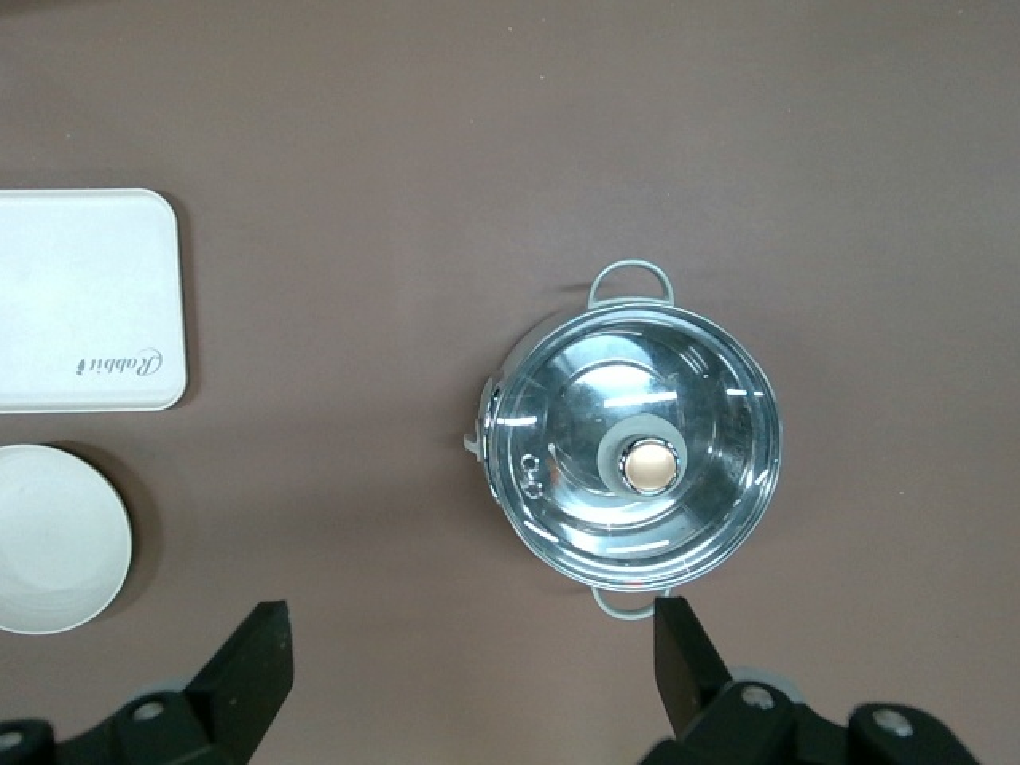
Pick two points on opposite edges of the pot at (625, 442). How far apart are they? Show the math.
Actual span ≈ 24.5 cm
Opposite edges: (528, 545), (733, 340)
Span in the image = √((733 − 528)² + (545 − 340)²) = 290 px
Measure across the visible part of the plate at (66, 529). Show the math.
Actual span ≈ 18.5 cm
Opposite edges: (66, 453), (66, 630)
Span in the image = 630 − 453 = 177 px
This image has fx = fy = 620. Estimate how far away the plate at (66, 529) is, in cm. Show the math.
Depth = focal length × actual span ÷ span in the image = 620 × 18.5 ÷ 177 = 64.8 cm
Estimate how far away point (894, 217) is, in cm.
62.2
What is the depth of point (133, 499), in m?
0.642
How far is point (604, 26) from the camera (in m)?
0.601
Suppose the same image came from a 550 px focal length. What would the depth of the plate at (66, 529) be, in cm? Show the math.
Depth = focal length × actual span ÷ span in the image = 550 × 18.5 ÷ 177 = 57.5 cm
